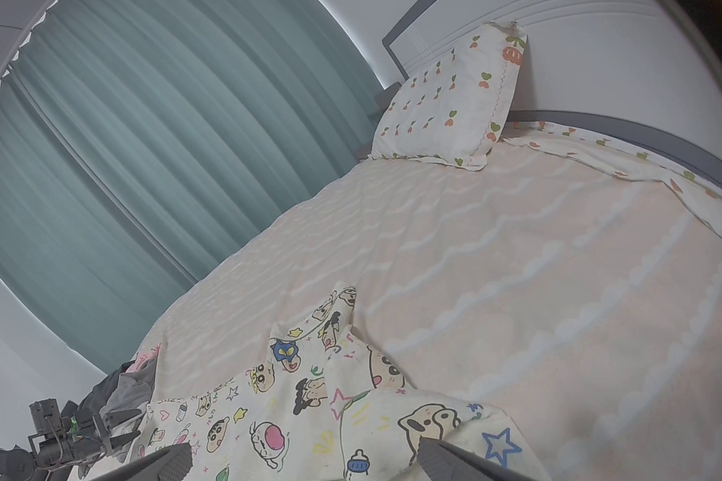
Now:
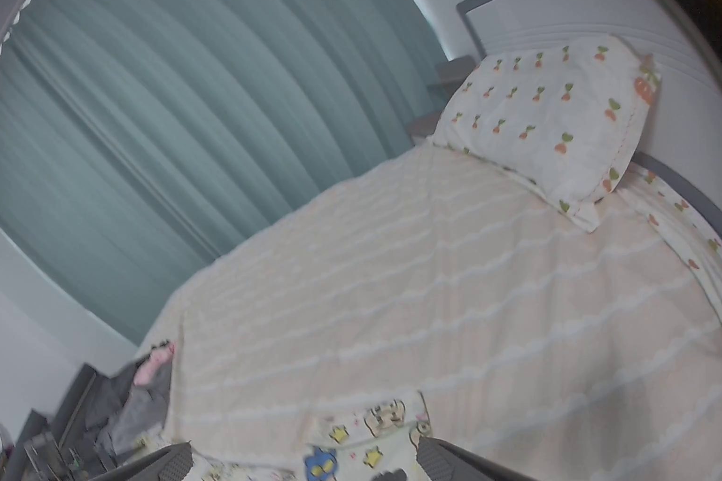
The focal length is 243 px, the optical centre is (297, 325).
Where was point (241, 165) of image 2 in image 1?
[214, 198]
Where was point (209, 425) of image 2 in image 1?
[190, 381]
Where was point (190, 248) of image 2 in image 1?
[171, 277]
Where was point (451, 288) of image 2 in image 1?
[373, 229]
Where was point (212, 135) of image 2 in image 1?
[188, 173]
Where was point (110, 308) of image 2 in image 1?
[93, 344]
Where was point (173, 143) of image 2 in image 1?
[154, 181]
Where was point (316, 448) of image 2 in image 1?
[275, 339]
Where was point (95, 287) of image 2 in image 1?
[79, 323]
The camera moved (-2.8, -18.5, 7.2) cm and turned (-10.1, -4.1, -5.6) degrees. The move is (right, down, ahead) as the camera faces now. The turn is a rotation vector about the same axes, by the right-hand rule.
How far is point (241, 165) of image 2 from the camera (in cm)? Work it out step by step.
In image 1: (214, 198)
Lens distortion: too large to triangulate
Estimated depth ≈ 113.3 cm
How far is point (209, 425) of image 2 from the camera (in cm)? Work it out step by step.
In image 1: (190, 381)
Lens distortion: too large to triangulate
Estimated depth ≈ 43.5 cm
